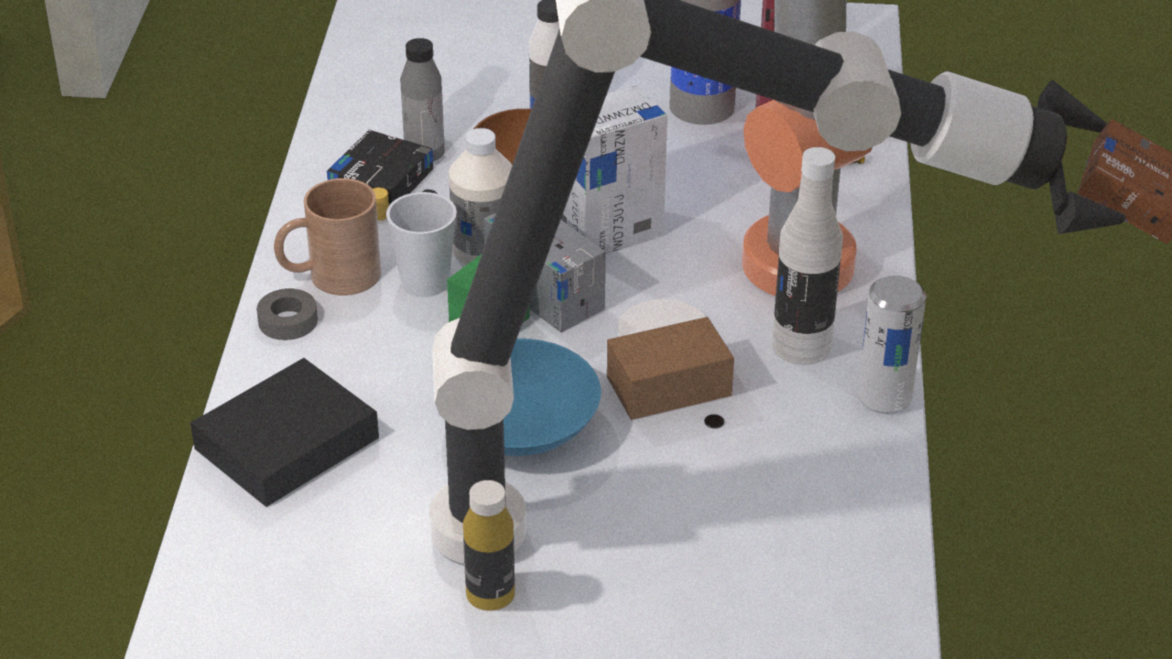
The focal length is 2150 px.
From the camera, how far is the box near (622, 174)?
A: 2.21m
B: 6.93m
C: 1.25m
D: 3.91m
A
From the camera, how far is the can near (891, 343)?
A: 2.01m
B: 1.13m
A
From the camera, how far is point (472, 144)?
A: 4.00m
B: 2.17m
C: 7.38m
B
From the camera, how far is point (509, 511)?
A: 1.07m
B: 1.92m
B
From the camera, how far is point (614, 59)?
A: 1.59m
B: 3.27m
A
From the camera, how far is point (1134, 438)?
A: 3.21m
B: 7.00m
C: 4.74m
A
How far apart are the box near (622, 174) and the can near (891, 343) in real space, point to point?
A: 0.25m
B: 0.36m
B
